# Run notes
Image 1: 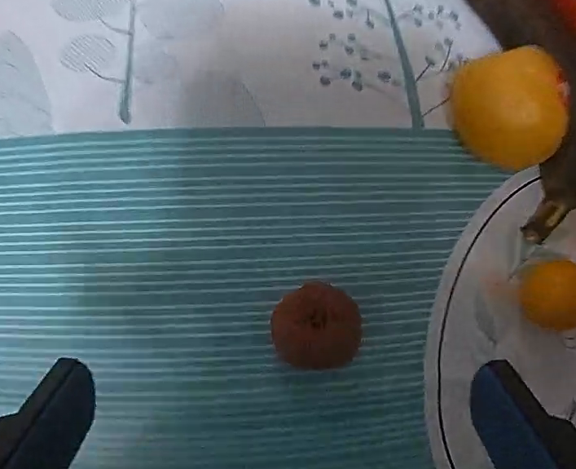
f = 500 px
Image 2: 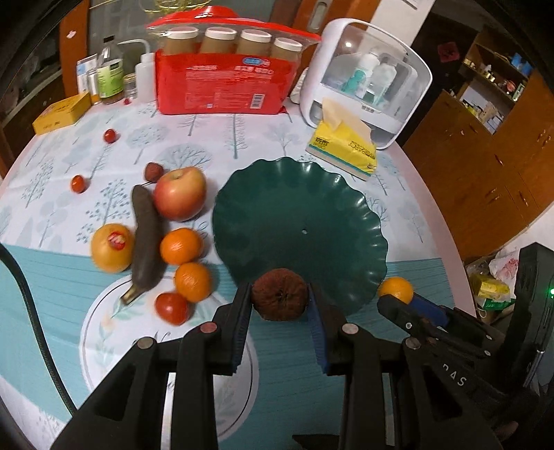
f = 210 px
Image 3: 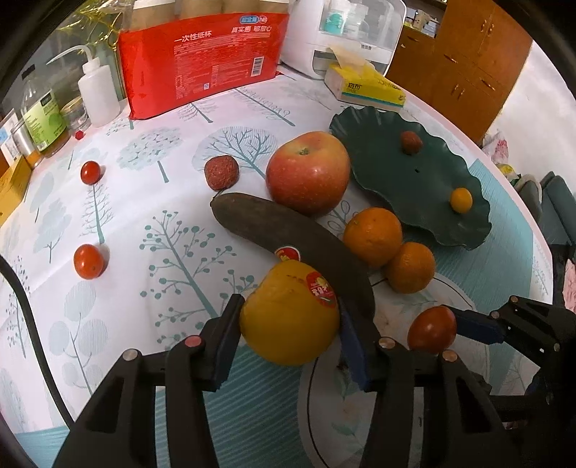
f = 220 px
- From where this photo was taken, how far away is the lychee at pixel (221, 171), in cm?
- 16.9 centimetres.
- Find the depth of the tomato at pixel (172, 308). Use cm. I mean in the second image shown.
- 17.3 centimetres.
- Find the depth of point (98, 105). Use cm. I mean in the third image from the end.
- 19.7 centimetres.
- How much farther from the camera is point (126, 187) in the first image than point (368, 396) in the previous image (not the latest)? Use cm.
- 15.2 centimetres.
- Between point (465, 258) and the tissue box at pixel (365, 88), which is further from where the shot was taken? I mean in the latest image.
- The tissue box at pixel (365, 88).
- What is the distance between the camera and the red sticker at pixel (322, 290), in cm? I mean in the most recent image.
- 10.4 centimetres.
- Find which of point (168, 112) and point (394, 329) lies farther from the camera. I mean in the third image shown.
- Point (168, 112).
